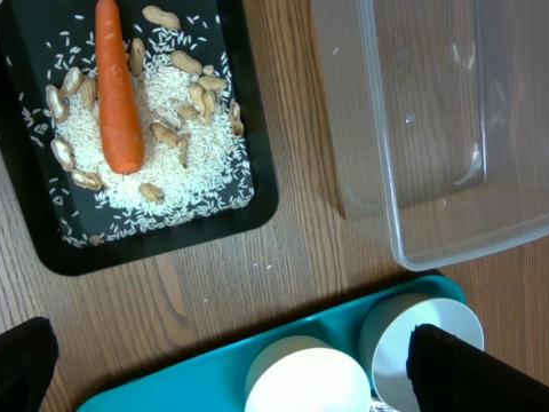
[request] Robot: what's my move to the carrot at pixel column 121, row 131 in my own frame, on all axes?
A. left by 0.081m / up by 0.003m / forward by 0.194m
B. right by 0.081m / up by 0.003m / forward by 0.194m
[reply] A
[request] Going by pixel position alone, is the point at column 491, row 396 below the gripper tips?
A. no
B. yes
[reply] B
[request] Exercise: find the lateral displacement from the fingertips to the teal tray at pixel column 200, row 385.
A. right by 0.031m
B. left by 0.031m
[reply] B
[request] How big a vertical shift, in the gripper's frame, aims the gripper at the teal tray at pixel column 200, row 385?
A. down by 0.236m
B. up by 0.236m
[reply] A
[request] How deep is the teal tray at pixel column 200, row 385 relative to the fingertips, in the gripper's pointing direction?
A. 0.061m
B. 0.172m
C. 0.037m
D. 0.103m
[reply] B
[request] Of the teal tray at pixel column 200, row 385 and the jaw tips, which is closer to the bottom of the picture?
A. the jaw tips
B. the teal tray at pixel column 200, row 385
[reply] B
